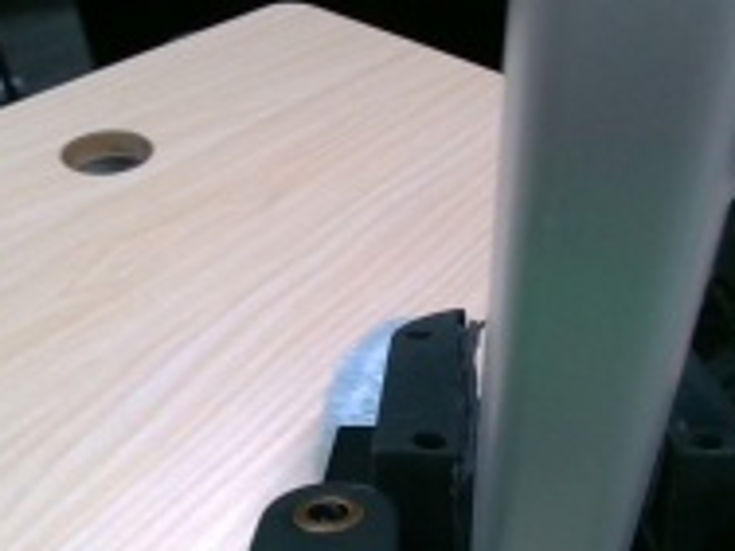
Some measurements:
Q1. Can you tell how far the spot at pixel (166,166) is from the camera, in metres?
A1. approx. 0.492m

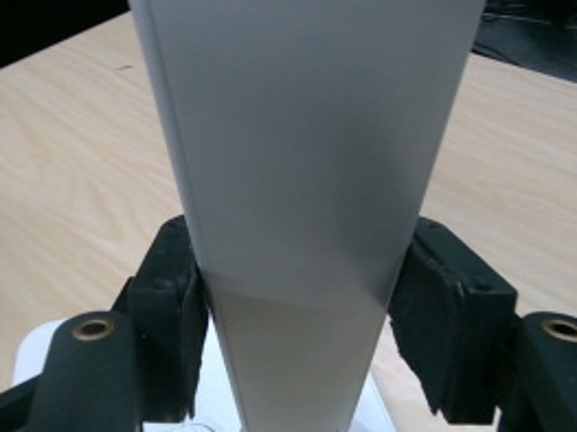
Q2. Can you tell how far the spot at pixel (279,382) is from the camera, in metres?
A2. approx. 0.124m

